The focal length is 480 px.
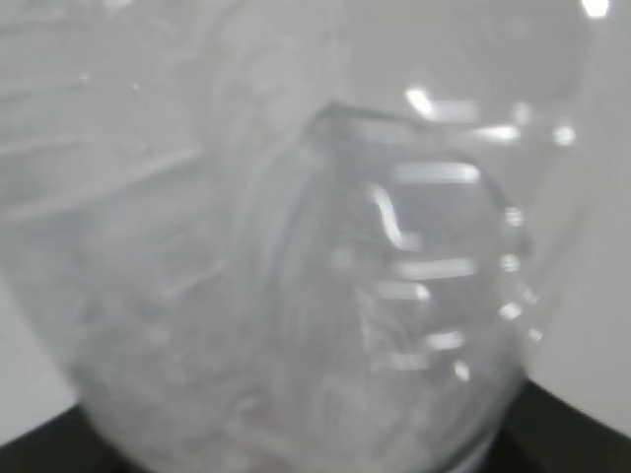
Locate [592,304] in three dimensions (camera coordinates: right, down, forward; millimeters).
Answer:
(162, 51, 287)

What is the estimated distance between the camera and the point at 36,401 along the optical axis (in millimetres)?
331

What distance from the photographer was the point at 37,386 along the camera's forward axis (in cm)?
33.3

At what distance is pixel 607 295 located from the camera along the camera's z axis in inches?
11.25

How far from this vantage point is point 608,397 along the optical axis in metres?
0.265

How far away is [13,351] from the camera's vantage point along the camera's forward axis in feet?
1.028

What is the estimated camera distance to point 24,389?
12.63 inches

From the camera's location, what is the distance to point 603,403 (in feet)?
0.870

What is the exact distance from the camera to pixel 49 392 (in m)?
0.344

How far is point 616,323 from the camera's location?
0.908 ft
